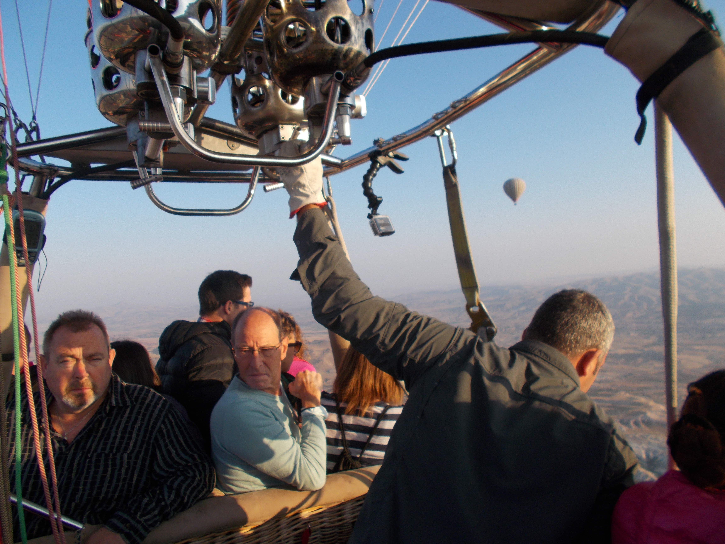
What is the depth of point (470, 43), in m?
0.669
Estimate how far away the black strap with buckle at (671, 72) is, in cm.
50.7
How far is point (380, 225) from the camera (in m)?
1.522
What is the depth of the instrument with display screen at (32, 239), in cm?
147.0
